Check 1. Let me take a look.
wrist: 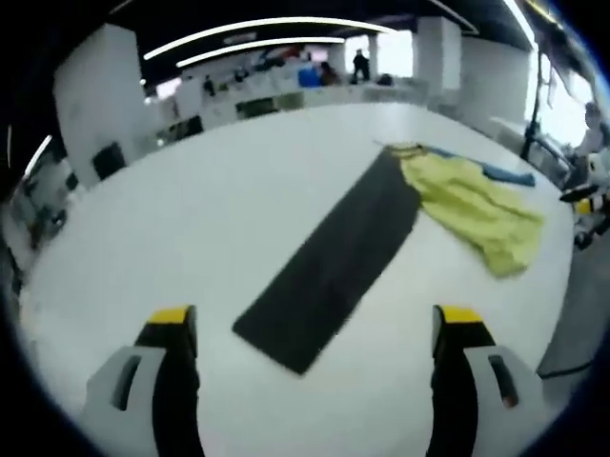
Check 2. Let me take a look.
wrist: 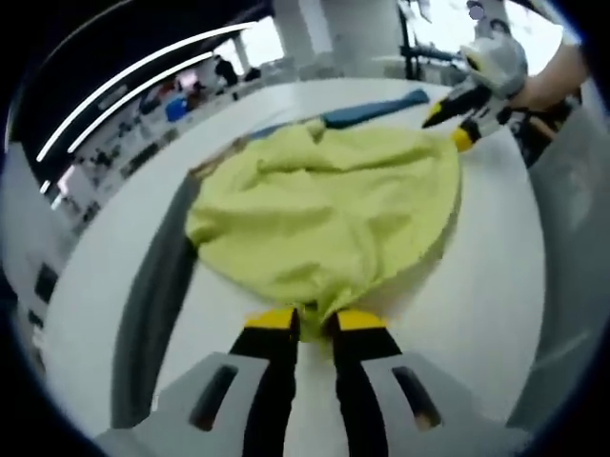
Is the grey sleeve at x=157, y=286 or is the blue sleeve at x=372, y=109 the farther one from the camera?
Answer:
the blue sleeve
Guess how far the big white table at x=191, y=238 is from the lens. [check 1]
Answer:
27.5 cm
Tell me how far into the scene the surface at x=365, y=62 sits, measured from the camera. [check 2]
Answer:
332.7 cm
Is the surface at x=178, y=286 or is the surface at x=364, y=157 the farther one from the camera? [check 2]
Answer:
the surface at x=364, y=157
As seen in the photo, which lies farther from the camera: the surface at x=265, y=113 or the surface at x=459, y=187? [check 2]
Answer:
the surface at x=265, y=113
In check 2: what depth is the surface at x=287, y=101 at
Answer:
56.9 cm
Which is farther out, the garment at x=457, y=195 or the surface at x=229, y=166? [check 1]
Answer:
the surface at x=229, y=166
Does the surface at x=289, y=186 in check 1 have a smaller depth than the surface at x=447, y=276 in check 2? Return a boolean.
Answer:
false
